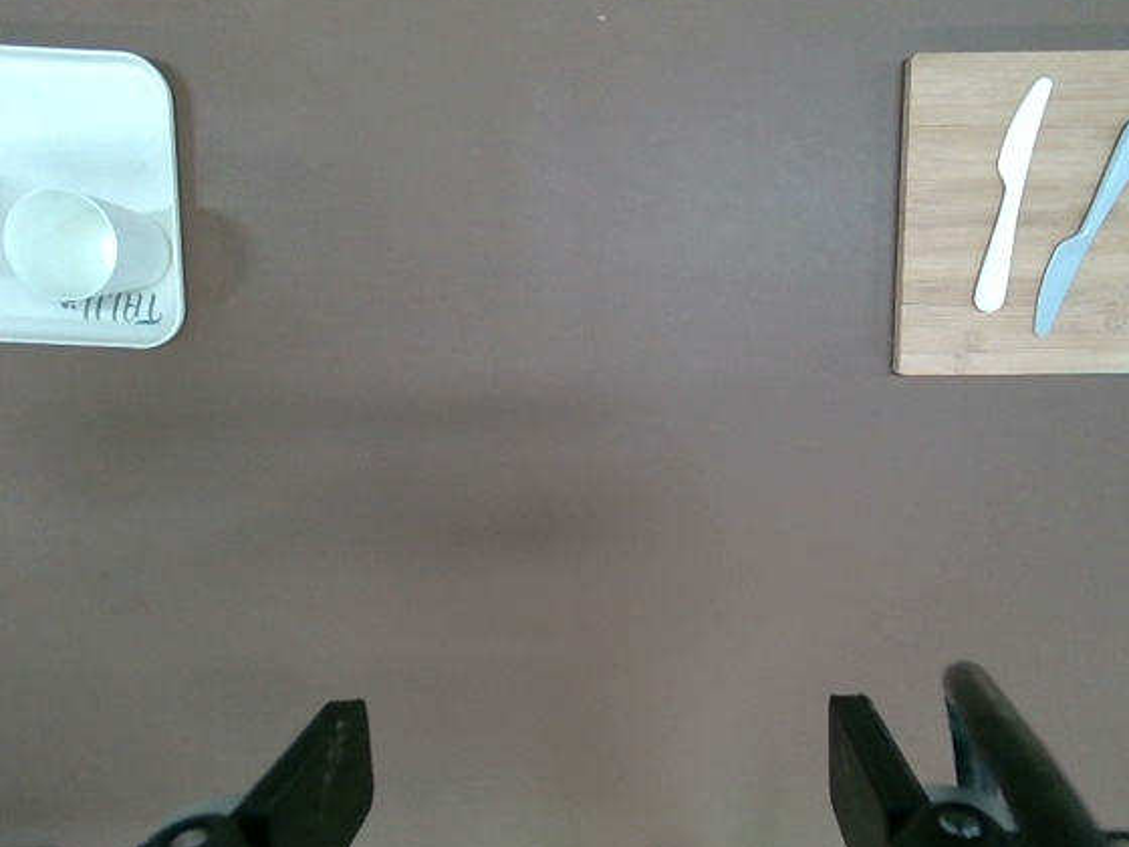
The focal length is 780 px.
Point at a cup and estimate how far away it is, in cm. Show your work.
Position in the image: (73, 245)
Opposite edges: (86, 196), (86, 297)
Size in pixels = 297 - 196 = 101 px
True size ≈ 7.3 cm
Depth = focal length * true size / size in pixels = 780 * 7.3 / 101 = 56.4 cm
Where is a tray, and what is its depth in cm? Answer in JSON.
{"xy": [87, 117], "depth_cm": 58.4}
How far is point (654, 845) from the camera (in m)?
0.70
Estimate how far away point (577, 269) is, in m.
0.61
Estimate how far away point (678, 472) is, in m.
0.64
